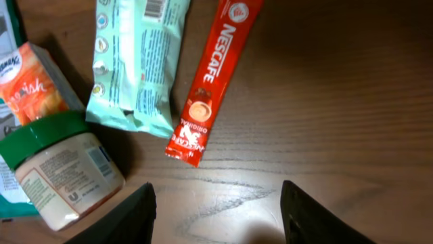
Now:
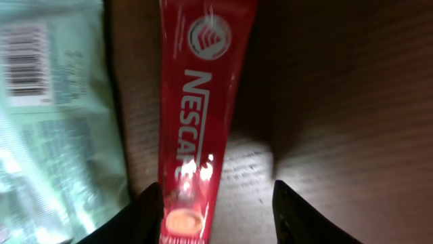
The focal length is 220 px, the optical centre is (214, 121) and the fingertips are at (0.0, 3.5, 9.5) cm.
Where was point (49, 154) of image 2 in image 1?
[149, 46]
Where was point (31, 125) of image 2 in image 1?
[148, 30]
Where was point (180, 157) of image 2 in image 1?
[209, 68]
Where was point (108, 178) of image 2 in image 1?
[168, 71]
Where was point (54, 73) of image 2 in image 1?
[167, 10]
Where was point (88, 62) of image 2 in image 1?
[181, 10]
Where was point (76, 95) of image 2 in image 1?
[172, 23]
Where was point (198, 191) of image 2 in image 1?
[212, 93]
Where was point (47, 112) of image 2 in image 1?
[157, 26]
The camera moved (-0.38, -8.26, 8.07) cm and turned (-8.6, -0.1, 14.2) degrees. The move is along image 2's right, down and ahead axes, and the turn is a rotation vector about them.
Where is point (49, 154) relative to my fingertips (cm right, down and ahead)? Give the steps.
In image 1: (149, 46)
Lens distortion: small
Corrected for the turn = (149, 46) rotated by (8.6, 0.1, -14.2) degrees = (124, 27)
Shift in y = 27 - 154 = -127 px
Pixels from centre = 27 - 121 = -94 px
Depth = (focal length * move down - pixels from centre * move ahead) / shift = (220 * (-8.26) - (-94) * 8.07) / (-127) = (-1817.2 - (-758.58)) / (-127) = -1058.62 / (-127) = 8.3 cm
Right of the camera = (x - centre x) * depth / focal length = (49 - 214) * 8.3 / 220 = -6.2 cm
Down from the camera = (y - centre y) * depth / focal length = (154 - 121) * 8.3 / 220 = 1.2 cm
Offset = (right, down, depth) - fingertips = (-6.2, 1.2, 8.3) - (0.0, 3.5, 9.5) = (-6.2, -2.3, -1.2) cm
Between the fingers? no
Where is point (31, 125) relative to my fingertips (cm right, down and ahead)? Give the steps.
In image 1: (148, 30)
Lens distortion: small
Corrected for the turn = (148, 30) rotated by (8.6, 0.1, -14.2) degrees = (118, 10)
Shift in y = 10 - 125 = -115 px
Pixels from centre = 10 - 121 = -111 px
Depth = (focal length * move down - pixels from centre * move ahead) / shift = (220 * (-8.26) - (-111) * 8.07) / (-115) = (-1817.2 - (-895.77)) / (-115) = -921.43 / (-115) = 8.0 cm
Right of the camera = (x - centre x) * depth / focal length = (31 - 214) * 8.0 / 220 = -6.7 cm
Down from the camera = (y - centre y) * depth / focal length = (125 - 121) * 8.0 / 220 = 0.1 cm
Offset = (right, down, depth) - fingertips = (-6.7, 0.1, 8.0) - (0.0, 3.5, 9.5) = (-6.7, -3.4, -1.5) cm
Between the fingers? no
